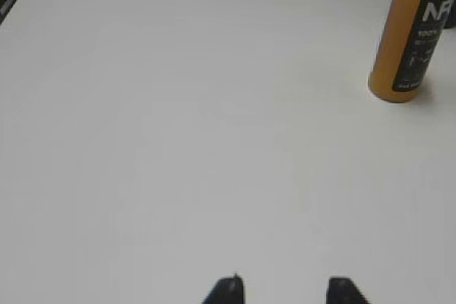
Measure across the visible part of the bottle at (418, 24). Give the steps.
Actual span ≈ 4.5 cm
Edges: (388, 16), (440, 31)
Apparent span = √((440 − 388)² + (31 − 16)²) = 54 px
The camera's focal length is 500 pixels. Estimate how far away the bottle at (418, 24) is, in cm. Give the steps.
Distance = focal length × actual span ÷ apparent span = 500 × 4.5 ÷ 54 = 41.7 cm
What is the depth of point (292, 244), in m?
0.378
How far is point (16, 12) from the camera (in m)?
0.561
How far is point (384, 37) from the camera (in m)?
0.447
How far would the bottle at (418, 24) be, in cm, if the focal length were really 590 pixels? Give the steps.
Distance = focal length × actual span ÷ apparent span = 590 × 4.5 ÷ 54 = 49.2 cm
